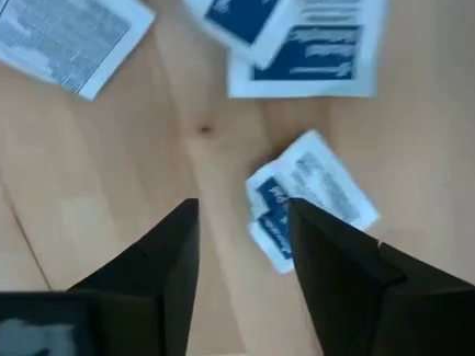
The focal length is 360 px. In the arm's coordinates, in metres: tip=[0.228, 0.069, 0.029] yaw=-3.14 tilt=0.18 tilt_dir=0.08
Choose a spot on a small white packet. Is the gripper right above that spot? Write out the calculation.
Small white packet: pixel (308, 175)
Going straight down, the gripper lands at: (262, 168)
Gap right in the picture ≈ 0.019 m
Gap up in the picture ≈ -0.002 m
Picture right, in the arm's axes = (cos(yaw), sin(yaw)) = (cos(-3.14), sin(-3.14)) = (-1.000, -0.002)
Picture up, in the arm's axes = (-sin(yaw), cos(yaw)) = (0.002, -1.000)
Move = gap right · picture right + gap up · picture up = 0.019 · (-1.000, -0.002) + (-0.002) · (0.002, -1.000) = (-0.019, 0.002) m
Target = tip + move = (0.228, 0.069) + (-0.019, 0.002) = (0.209, 0.071) m
Length of the move = √((-0.019)² + 0.002²) = 0.019 m
Lined up (within 0.02 m)? 0.019 < 0.02, so yes
